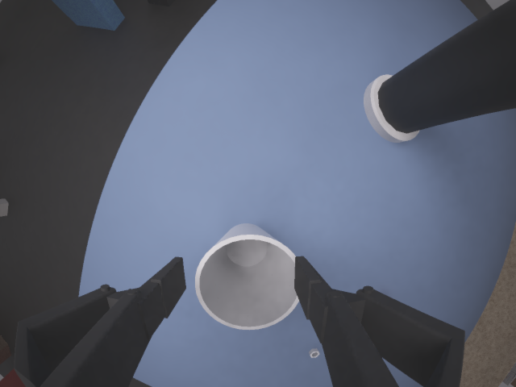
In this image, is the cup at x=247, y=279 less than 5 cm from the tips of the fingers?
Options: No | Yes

No

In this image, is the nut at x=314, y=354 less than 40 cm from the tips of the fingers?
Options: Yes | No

Yes

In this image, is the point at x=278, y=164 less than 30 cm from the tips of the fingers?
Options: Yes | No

Yes

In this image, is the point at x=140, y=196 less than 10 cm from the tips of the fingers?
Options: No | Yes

No

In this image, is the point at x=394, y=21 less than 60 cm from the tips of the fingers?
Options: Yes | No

Yes

